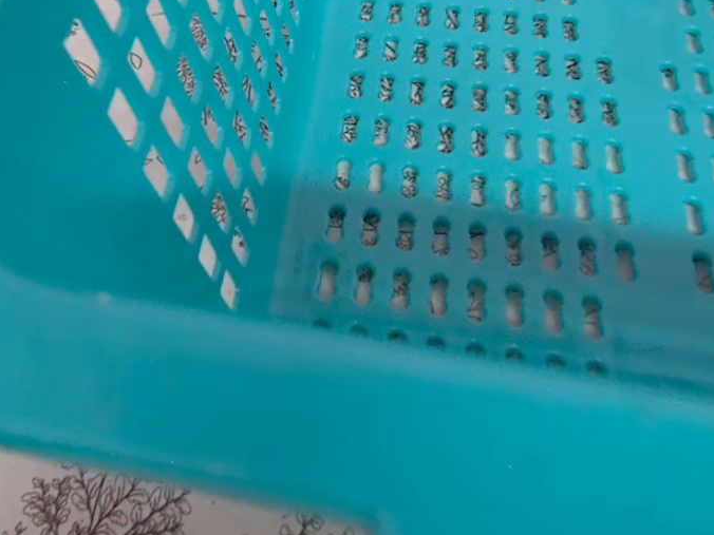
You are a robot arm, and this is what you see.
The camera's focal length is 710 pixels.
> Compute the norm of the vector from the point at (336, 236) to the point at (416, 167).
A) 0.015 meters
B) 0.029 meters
B
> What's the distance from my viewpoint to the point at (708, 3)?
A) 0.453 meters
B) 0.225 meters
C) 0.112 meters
B
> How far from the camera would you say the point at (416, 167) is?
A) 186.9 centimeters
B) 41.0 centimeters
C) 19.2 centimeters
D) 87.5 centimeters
C
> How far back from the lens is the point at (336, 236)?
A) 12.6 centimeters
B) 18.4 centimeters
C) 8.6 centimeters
B
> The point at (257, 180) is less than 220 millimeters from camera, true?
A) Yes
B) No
A
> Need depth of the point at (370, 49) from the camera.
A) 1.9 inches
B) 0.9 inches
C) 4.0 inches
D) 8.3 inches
D
